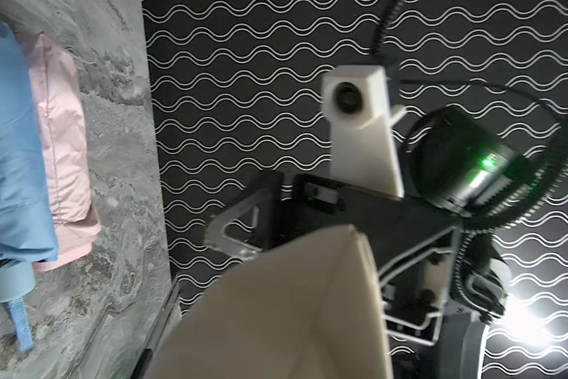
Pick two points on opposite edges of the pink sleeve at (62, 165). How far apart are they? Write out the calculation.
True span: about 18.0 cm
Opposite edges: (55, 42), (68, 263)
Span in the image = sqrt((68 - 55)^2 + (263 - 42)^2) = 221 px
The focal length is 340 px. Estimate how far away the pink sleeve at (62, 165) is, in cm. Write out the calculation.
Depth = focal length * true span / span in the image = 340 * 18.0 / 221 = 27.7 cm
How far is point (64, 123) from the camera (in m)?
0.293
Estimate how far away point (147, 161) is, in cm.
63.7
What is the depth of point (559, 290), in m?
0.696
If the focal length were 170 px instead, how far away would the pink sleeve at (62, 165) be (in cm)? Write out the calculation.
Depth = focal length * true span / span in the image = 170 * 18.0 / 221 = 13.8 cm
